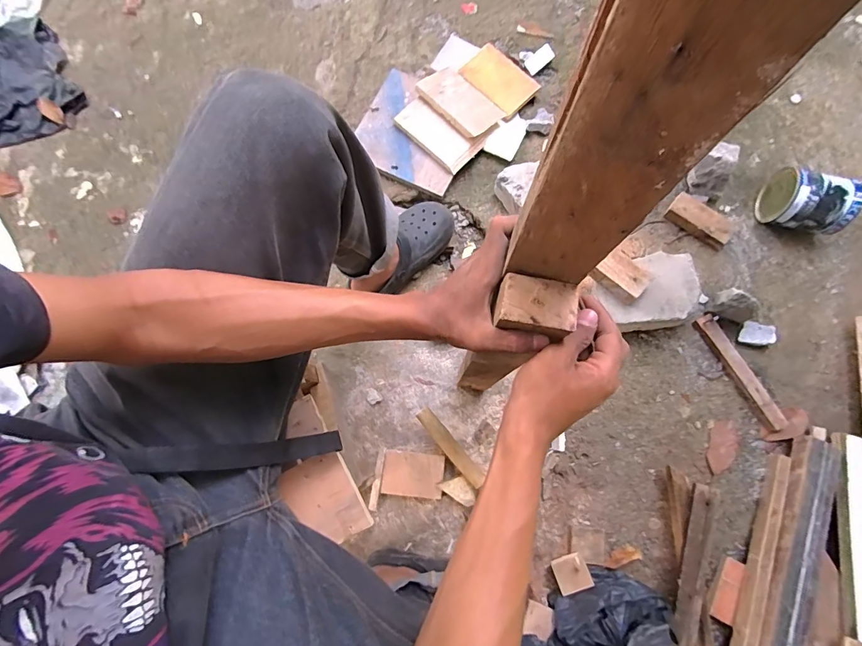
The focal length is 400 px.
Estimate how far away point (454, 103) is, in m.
0.906
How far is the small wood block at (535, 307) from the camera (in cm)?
32.4
